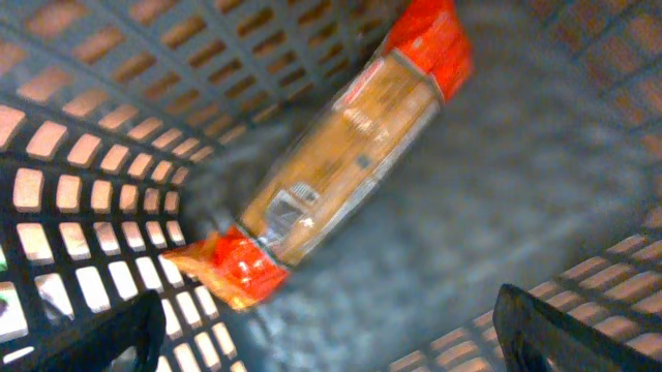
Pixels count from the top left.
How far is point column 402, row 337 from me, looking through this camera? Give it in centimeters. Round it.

The depth is 27 centimeters.

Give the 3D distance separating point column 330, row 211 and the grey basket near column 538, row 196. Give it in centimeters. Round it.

Somewhere around 17 centimeters.

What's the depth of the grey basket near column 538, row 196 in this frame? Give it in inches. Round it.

10 inches, roughly.

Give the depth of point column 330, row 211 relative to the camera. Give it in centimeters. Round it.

About 26 centimeters.

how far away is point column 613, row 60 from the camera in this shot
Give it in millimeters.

The depth is 231 millimeters.

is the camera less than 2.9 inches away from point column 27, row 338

No.

